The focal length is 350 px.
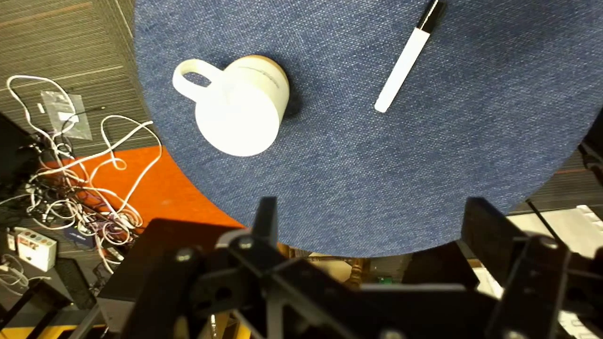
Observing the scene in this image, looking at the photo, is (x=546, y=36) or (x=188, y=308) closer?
(x=188, y=308)

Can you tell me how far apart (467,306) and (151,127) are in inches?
57.28

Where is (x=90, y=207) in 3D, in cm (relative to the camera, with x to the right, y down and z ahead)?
(-102.3, 18.1, 165.4)

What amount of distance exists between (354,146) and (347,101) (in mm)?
69

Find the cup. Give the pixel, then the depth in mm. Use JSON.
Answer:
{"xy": [240, 113], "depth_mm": 356}

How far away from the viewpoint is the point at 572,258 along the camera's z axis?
11.5 cm

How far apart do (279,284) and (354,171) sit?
0.436 meters

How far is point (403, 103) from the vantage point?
448 millimetres

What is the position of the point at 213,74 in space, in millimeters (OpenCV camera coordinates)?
(-106, -111, 404)

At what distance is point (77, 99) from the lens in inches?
52.89

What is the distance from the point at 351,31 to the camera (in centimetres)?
40.3

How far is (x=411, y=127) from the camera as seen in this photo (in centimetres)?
46.7

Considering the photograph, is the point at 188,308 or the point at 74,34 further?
the point at 74,34

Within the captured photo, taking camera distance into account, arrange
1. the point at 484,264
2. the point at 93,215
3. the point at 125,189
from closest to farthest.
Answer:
1. the point at 484,264
2. the point at 125,189
3. the point at 93,215

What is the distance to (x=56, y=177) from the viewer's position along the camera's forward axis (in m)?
1.574

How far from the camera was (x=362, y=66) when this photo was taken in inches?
16.71

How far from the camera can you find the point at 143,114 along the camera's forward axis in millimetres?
1344

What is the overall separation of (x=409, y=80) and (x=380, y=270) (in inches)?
54.77
